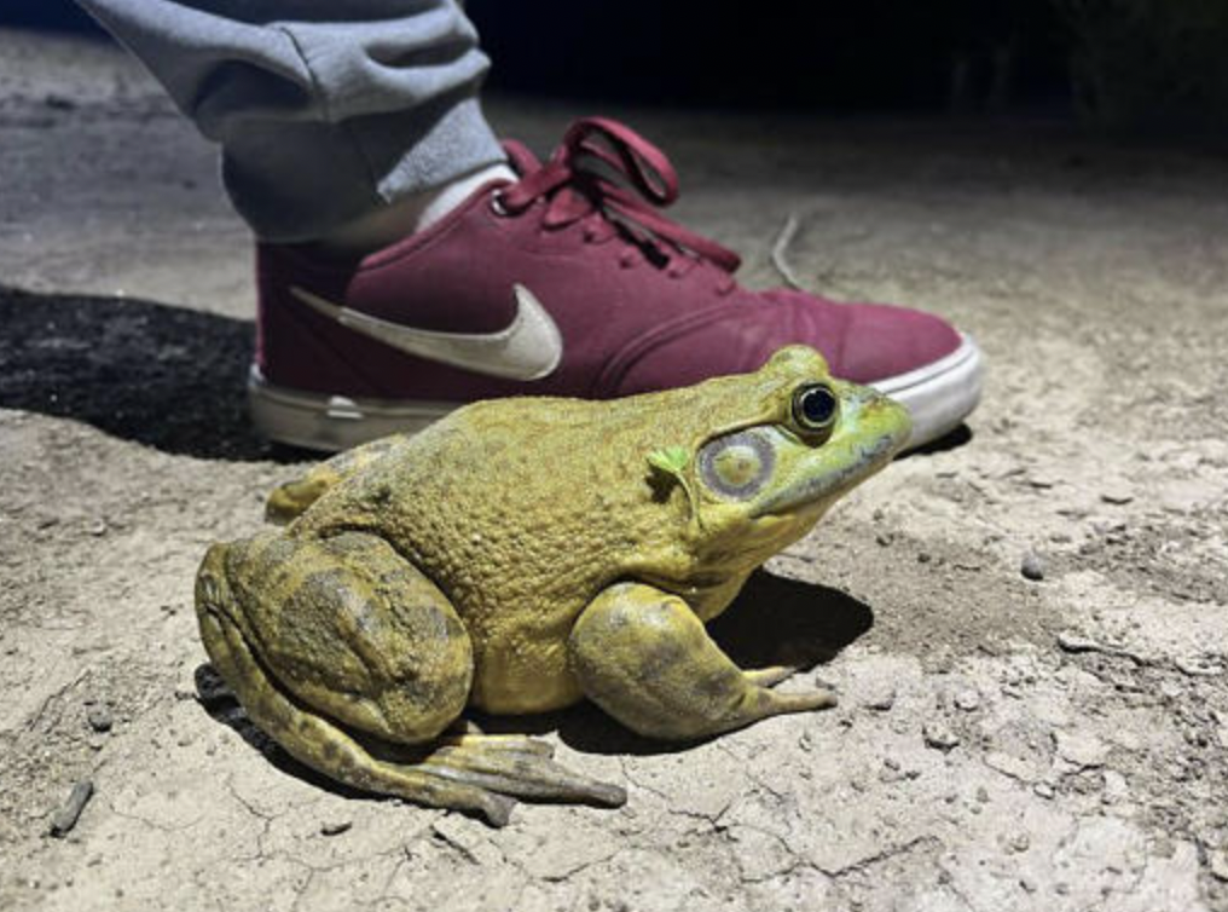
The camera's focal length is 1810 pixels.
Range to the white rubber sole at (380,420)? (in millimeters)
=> Around 708mm.
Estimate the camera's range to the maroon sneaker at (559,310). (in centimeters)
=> The maroon sneaker at (559,310) sits about 68.3cm away.
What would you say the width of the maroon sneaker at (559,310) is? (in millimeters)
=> I'd put it at 98mm.
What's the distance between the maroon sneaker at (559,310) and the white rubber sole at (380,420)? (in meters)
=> Just about 0.086m.
